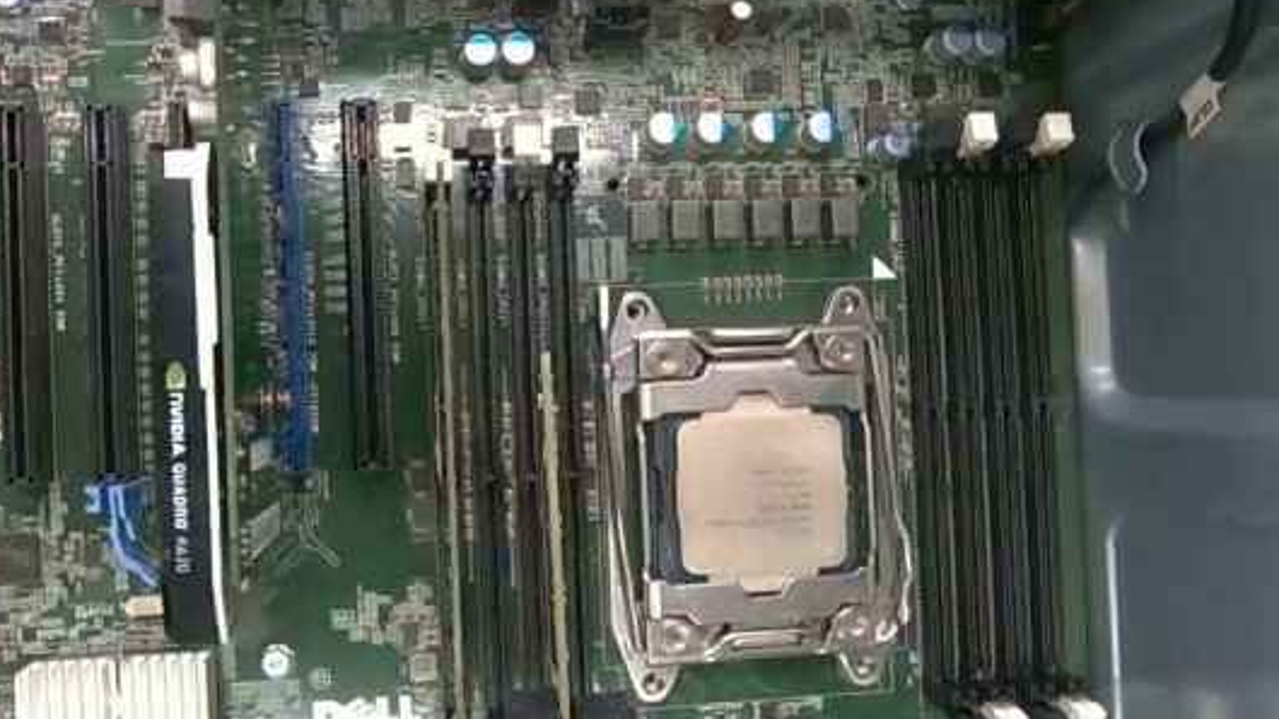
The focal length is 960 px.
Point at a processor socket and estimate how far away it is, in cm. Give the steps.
Location: (749, 464)
Edge pixels: (745, 330), (764, 657)
Size in the image = √((764 - 745)² + (657 - 330)²) = 328 px
True size ≈ 8.2 cm
Distance from the camera = focal length · true size / size in the image = 960 · 8.2 / 328 = 24.0 cm
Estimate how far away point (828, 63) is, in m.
0.250
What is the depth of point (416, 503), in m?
0.237
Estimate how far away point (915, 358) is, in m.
0.248
